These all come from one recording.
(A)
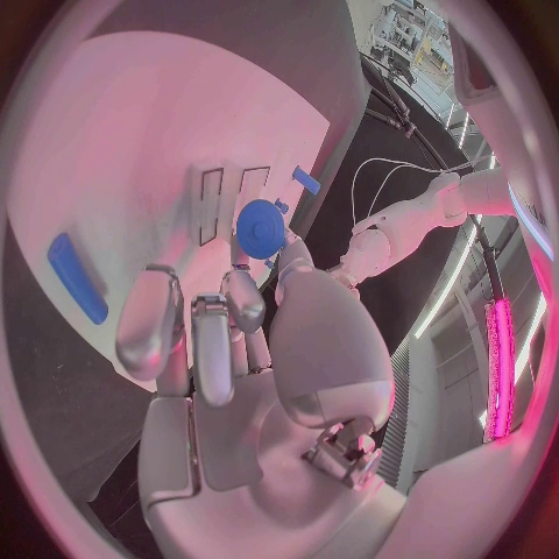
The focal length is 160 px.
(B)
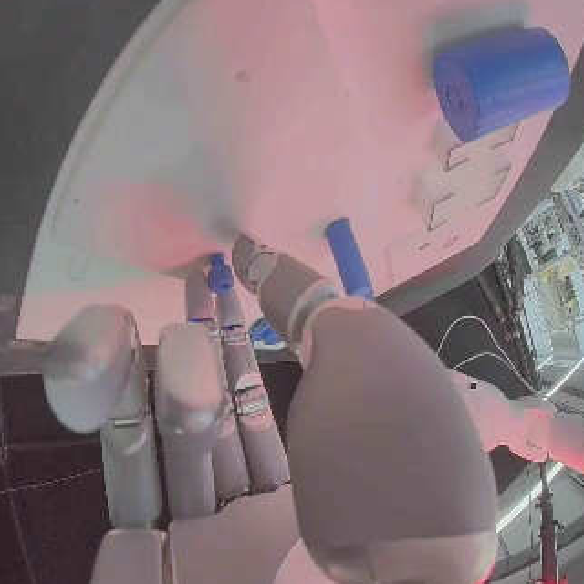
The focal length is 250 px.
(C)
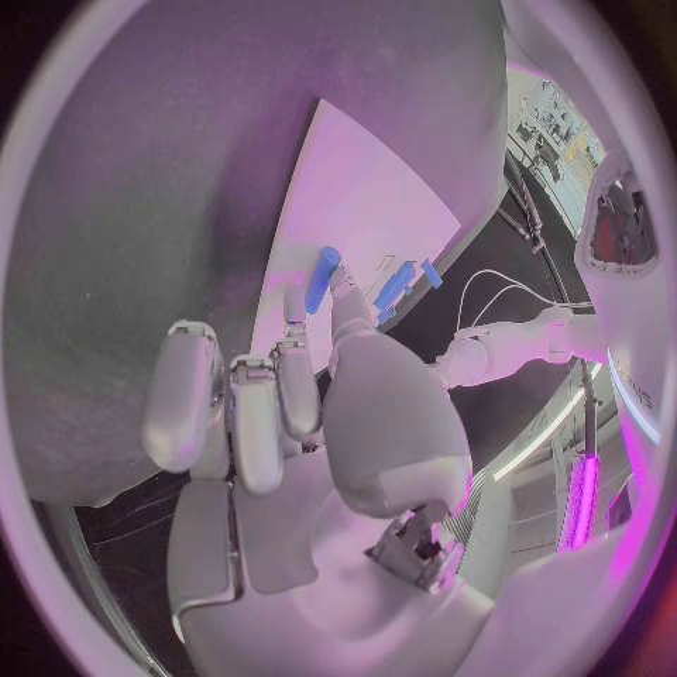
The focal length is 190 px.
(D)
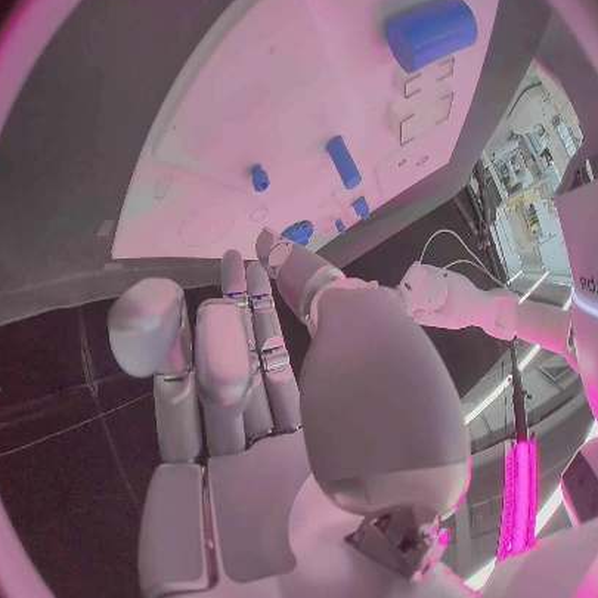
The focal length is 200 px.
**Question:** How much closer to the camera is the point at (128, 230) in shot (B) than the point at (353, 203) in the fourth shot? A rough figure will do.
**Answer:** 21 centimetres

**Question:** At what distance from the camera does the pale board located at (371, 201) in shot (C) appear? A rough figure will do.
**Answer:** 12 centimetres

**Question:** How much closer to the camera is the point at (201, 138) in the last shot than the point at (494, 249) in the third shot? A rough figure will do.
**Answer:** 45 centimetres

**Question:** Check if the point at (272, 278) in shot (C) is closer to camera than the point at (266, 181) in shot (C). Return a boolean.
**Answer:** false

